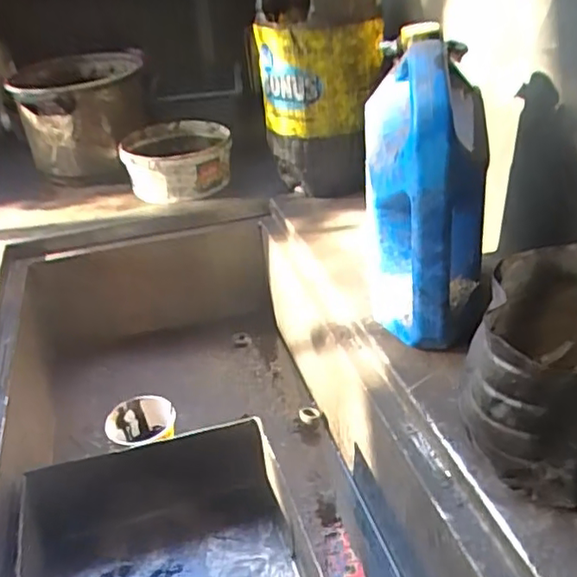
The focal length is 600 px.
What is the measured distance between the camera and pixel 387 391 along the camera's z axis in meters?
0.647

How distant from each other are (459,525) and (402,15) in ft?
1.989

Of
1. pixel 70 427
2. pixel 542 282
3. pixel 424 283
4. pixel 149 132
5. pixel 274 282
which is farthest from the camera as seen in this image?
pixel 149 132

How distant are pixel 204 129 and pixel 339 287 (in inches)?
19.49

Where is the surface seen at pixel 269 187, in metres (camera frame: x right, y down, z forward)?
(-0.036, -0.188, 1.116)

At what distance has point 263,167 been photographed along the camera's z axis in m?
1.089

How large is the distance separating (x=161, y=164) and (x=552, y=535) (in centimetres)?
79.0

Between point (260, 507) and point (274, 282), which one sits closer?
point (260, 507)

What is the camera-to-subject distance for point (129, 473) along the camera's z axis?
70.1 cm

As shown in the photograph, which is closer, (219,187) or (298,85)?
(298,85)

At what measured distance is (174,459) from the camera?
704 mm

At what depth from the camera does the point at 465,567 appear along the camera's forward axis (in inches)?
19.45

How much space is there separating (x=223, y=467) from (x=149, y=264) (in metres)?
0.601

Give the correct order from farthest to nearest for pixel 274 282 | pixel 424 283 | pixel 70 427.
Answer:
pixel 274 282 > pixel 70 427 > pixel 424 283

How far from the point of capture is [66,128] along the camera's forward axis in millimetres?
1061

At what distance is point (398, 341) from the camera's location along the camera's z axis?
685mm

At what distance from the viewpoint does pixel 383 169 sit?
0.595 metres

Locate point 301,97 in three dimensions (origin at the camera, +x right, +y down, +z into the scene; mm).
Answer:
(19, -298, 938)

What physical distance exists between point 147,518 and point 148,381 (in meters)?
0.327

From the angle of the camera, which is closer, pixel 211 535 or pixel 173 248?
pixel 211 535

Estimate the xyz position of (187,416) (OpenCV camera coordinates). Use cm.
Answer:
(-15.3, 19.5, 91.4)

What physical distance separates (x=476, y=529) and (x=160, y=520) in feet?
1.221

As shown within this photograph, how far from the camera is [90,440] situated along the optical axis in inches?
34.25
